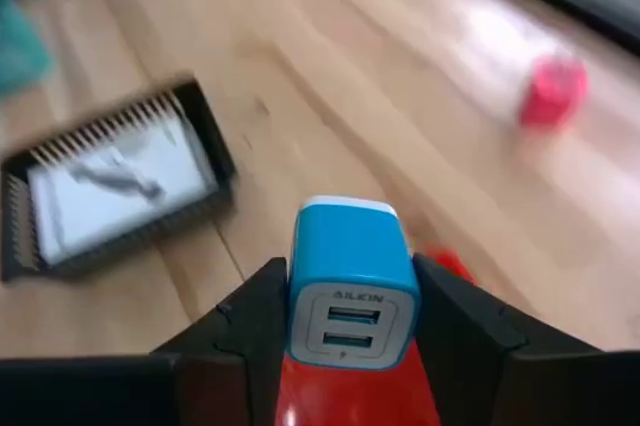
Considering true physical size, which is larger: the small blue-and-white USB charger block at 353,295 or the black basket at 175,102? Format: JSON -> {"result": "black basket"}
Suppose the black basket at 175,102 doesn't move. Would the small blue-and-white USB charger block at 353,295 have to travel farther from the camera or closer to the camera to reach it? Format: JSON -> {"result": "farther"}
In the wrist camera image, does the black basket at 175,102 need to be moved right or left to be at the small blue-and-white USB charger block at 353,295? Format: JSON -> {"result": "right"}
On the screen, to get to the small blue-and-white USB charger block at 353,295, which vertical direction does the black basket at 175,102 need to take? Format: JSON -> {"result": "down"}
